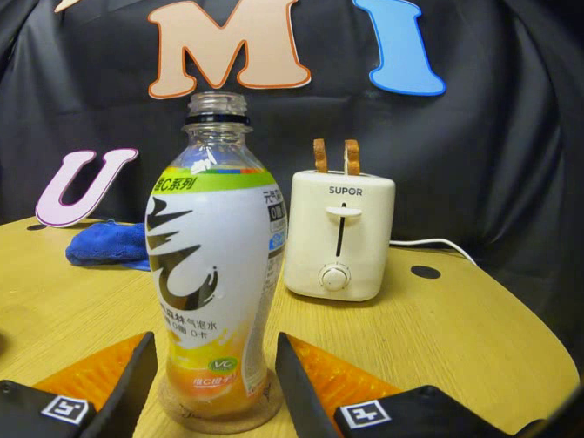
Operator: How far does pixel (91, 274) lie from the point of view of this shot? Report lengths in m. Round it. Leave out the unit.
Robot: 0.32
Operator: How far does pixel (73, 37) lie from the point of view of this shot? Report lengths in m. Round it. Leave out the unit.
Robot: 0.54
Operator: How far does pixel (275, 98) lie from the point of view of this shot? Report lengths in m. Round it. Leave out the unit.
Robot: 0.55
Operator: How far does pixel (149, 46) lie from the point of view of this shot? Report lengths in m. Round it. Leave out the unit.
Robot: 0.54
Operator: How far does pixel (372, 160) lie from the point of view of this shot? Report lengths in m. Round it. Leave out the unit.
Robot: 0.55
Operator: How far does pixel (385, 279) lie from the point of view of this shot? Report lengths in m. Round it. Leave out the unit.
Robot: 0.42
